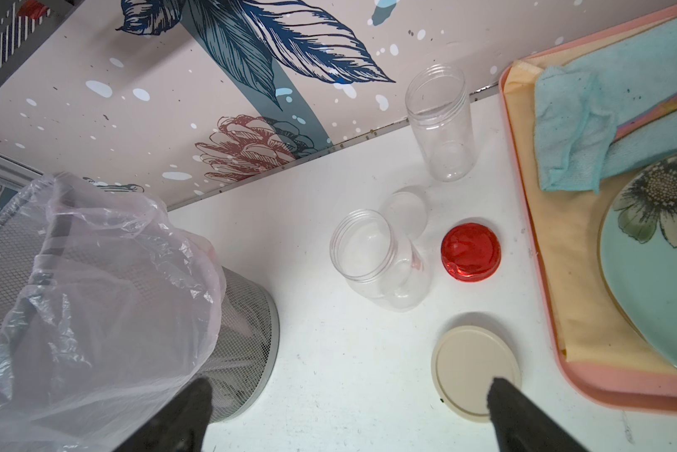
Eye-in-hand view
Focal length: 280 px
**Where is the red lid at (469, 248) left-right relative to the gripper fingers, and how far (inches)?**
Right 5.4 inches.

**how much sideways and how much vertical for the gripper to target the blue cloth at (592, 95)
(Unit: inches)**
Right 10.4 inches, up 3.0 inches.

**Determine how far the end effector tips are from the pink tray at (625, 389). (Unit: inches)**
10.7 inches.

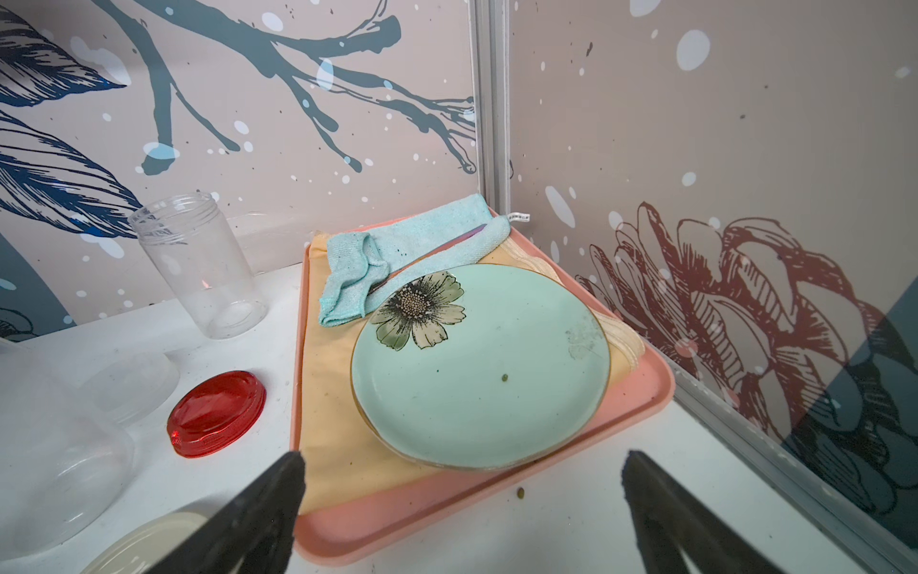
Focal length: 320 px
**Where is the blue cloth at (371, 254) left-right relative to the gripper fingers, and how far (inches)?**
Left 4.4 inches.

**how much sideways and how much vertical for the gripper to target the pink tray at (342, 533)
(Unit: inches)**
Left 2.7 inches, down 4.3 inches.

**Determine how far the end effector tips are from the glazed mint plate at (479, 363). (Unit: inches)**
6.4 inches.

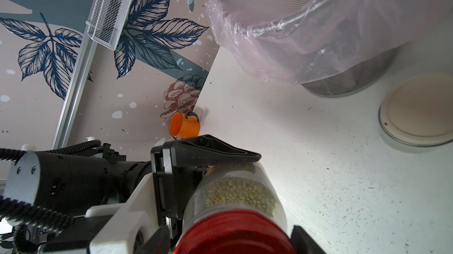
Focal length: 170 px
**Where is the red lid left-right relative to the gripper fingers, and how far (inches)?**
Right 0.1 inches.

